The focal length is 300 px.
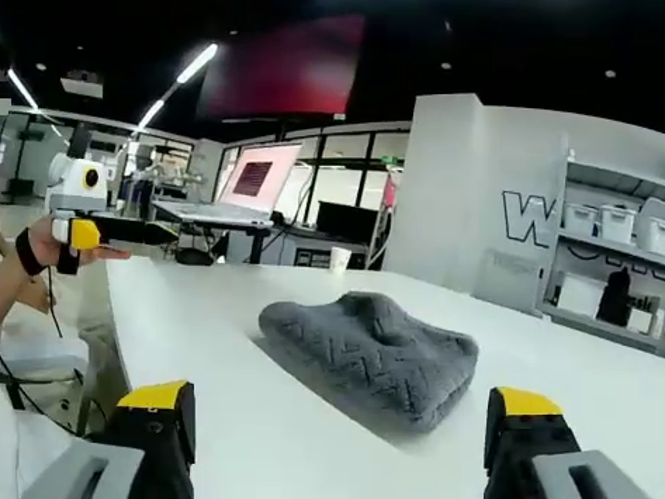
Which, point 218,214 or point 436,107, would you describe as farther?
point 436,107

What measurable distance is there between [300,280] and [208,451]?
598 mm

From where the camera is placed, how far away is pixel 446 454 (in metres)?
0.189

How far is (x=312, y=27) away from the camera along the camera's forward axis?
69.2cm

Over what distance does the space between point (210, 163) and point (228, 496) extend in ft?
17.086

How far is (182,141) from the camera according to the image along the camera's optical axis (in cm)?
476.5

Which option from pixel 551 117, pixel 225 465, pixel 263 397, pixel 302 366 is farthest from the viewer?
pixel 551 117

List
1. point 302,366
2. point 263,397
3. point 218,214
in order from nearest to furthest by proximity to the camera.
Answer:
point 263,397 → point 302,366 → point 218,214

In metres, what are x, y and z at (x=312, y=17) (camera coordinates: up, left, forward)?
(0.700, 0.059, 0.695)

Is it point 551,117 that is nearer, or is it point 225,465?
point 225,465

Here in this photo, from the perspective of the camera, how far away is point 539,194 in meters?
2.305

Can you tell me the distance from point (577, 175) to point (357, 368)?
104.52 inches

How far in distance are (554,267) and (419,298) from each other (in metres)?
2.168

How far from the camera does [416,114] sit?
2877 mm

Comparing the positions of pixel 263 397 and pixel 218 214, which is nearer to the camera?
pixel 263 397

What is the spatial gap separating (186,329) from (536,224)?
9.591 ft

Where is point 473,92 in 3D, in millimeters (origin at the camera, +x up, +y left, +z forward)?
(1699, -1505, 2616)

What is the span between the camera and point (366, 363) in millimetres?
245

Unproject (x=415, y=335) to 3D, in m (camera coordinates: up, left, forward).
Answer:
(-0.094, -0.091, 0.308)

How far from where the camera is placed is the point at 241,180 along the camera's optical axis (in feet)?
2.904

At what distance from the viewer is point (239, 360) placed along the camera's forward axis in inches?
11.29

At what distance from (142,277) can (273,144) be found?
56.3cm

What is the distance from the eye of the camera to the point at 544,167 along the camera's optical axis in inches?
88.93
